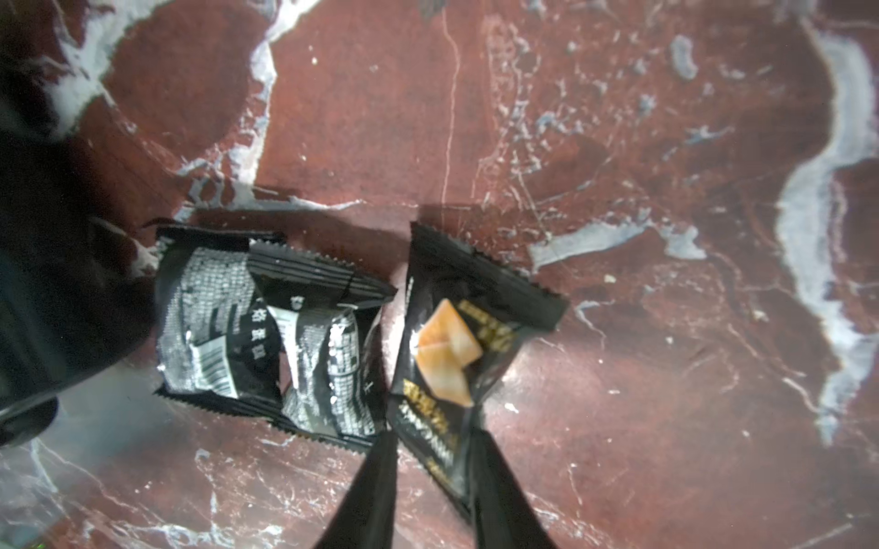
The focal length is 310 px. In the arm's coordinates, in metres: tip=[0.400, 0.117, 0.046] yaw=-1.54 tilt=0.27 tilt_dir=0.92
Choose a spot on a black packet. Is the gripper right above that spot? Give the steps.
Black packet: at (325, 302)
Going straight down, the gripper lands at: (450, 377)
Gap right in the picture ~ -0.039 m
Gap up in the picture ~ 0.037 m
Picture right, in the arm's axes = (cos(yaw), sin(yaw)) = (cos(-1.54), sin(-1.54)) = (0.031, -1.000)
Picture up, in the arm's axes = (-sin(yaw), cos(yaw)) = (1.000, 0.031)
Move = gap right * picture right + gap up * picture up = -0.039 * (0.031, -1.000) + 0.037 * (1.000, 0.031) = (0.036, 0.040) m
New position = tip + move = (0.400, 0.117) + (0.036, 0.040) = (0.436, 0.157) m
Length of the move = sqrt(0.036**2 + 0.040**2) = 0.054 m
Lined up (within 0.02 m)? 0.054 >= 0.02, so no
